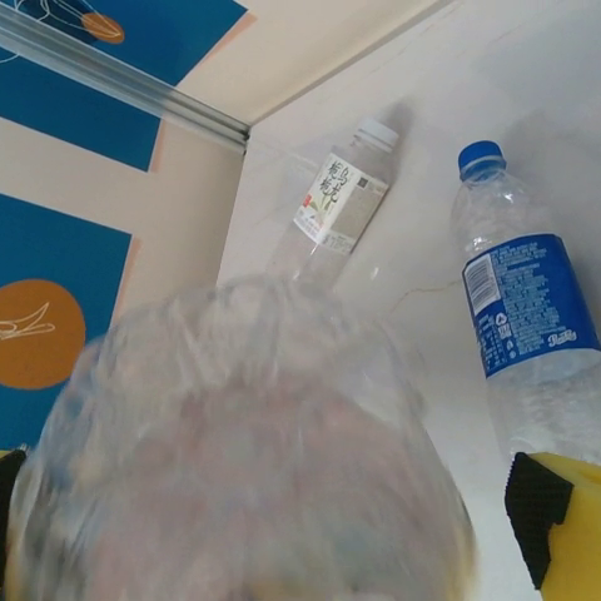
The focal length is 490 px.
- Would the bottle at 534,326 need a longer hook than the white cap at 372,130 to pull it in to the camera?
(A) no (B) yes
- (A) no
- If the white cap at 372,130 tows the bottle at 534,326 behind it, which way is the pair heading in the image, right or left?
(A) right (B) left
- (B) left
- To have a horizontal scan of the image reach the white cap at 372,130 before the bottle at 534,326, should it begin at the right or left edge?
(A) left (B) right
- (A) left
